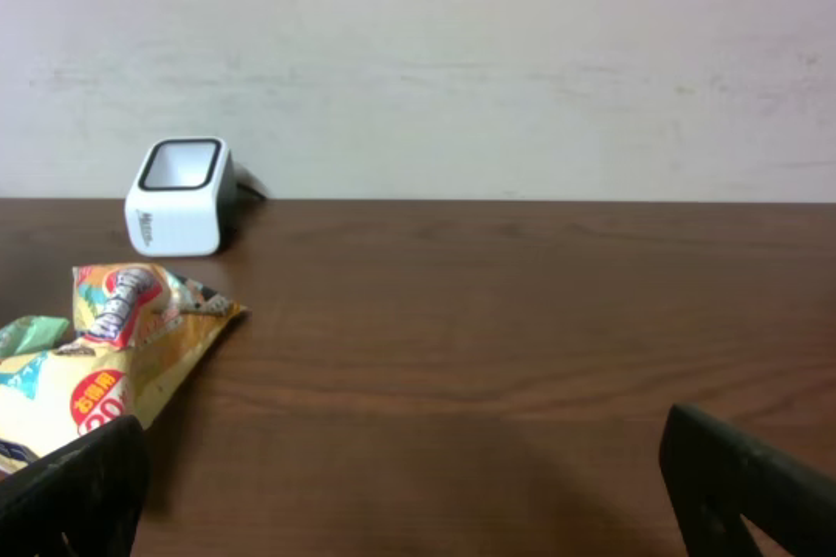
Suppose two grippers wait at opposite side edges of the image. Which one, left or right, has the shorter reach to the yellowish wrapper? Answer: Left
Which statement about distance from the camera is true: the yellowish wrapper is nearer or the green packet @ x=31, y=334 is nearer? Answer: The yellowish wrapper is nearer
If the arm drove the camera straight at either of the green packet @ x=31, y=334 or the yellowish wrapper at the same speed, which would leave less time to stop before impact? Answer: The yellowish wrapper
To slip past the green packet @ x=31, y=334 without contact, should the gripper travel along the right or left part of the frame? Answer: Right
